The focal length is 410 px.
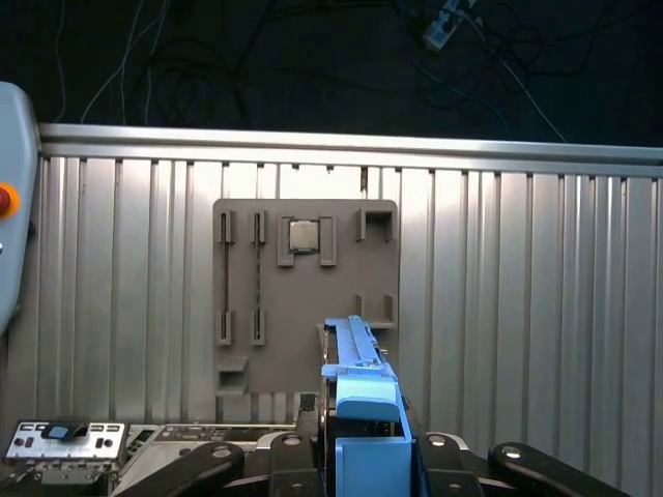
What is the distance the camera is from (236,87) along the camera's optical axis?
4.212ft

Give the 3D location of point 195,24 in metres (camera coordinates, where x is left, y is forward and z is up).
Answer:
(0.430, 1.279, 0.724)

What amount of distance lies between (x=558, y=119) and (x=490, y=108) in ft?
0.77

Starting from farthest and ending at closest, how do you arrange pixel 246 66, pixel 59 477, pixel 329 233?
pixel 246 66 → pixel 329 233 → pixel 59 477

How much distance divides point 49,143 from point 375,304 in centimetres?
41.1

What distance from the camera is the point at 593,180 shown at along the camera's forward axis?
49.5 centimetres

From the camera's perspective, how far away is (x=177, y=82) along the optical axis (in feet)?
4.19

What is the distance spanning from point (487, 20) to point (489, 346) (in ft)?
4.11

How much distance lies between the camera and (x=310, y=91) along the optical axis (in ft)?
4.25

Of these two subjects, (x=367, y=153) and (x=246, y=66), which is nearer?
(x=367, y=153)

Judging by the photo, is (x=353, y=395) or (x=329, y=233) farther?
(x=329, y=233)

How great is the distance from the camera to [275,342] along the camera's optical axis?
45.9cm

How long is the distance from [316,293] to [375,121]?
38.51 inches

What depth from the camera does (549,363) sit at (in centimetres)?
48.8

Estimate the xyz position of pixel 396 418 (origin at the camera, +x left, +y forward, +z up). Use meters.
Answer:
(-0.018, 0.115, -0.047)

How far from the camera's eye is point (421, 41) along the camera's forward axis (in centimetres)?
131.3

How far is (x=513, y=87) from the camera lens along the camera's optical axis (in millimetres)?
1334
